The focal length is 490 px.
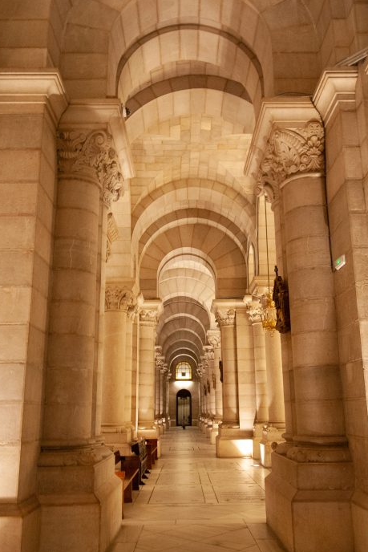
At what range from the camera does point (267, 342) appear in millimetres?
12576

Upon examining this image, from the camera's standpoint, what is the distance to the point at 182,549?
532 centimetres

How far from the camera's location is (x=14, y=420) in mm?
4620

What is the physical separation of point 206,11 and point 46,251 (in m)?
4.41

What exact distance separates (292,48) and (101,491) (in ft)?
19.4

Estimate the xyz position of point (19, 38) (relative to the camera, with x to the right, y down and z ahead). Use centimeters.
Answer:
(-189, -272, 568)

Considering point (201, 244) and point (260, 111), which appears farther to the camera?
point (201, 244)

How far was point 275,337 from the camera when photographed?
1240 cm

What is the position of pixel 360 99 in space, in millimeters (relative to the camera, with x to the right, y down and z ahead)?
(1931, -1926, 5358)

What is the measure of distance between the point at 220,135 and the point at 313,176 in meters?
6.74

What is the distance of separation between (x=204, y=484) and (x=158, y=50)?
324 inches

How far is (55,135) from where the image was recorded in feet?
19.9

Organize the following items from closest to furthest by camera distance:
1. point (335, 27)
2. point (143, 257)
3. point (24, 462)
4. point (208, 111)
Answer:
1. point (24, 462)
2. point (335, 27)
3. point (208, 111)
4. point (143, 257)

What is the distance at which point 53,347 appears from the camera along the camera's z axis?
5.48 metres

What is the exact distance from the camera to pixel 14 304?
489 centimetres

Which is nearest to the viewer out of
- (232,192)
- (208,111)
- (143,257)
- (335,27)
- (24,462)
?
(24,462)

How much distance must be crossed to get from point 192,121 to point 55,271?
735cm

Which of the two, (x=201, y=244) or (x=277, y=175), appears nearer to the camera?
(x=277, y=175)

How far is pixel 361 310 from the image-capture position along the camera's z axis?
490cm

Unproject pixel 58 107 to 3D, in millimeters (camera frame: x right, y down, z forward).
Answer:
(-1486, -2006, 5865)

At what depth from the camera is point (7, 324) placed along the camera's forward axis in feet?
15.9

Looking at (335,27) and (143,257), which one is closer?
(335,27)

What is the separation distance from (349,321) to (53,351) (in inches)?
127
